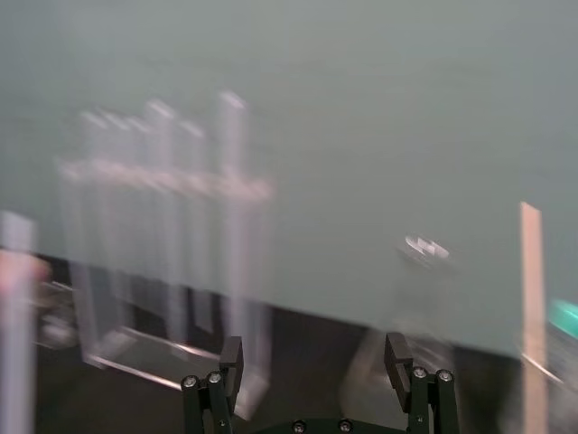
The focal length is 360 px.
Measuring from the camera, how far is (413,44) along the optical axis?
0.534 meters

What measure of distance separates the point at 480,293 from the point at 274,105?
48.5 centimetres

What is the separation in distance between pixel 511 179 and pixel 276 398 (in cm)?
47.8

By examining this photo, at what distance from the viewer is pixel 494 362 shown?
356mm

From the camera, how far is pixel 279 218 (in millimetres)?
687

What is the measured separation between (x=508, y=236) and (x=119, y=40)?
0.784 meters

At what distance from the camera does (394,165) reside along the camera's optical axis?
59.3 cm

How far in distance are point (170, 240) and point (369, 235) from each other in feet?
1.447

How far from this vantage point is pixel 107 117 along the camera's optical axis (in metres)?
0.741

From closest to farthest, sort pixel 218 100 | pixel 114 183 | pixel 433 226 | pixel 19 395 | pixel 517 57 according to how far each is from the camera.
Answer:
pixel 19 395 → pixel 114 183 → pixel 517 57 → pixel 433 226 → pixel 218 100

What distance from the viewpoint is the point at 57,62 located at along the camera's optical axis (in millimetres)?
737

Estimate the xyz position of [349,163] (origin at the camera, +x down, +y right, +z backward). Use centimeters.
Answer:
(-10.3, 9.8, -61.5)

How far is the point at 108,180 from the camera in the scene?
0.917 feet

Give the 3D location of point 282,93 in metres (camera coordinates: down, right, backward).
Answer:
(-0.225, -0.018, -0.618)

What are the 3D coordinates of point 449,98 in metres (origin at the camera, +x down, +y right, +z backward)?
(-0.190, 0.239, -0.539)

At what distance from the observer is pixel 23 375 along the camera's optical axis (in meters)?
0.175

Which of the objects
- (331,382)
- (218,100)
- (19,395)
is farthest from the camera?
(218,100)

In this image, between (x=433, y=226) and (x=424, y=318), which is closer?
(x=424, y=318)

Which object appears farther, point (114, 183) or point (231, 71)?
point (231, 71)

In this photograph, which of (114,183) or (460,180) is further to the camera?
(460,180)

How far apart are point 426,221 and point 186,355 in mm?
440

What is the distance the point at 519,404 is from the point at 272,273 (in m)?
0.514

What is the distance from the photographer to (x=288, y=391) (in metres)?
0.309
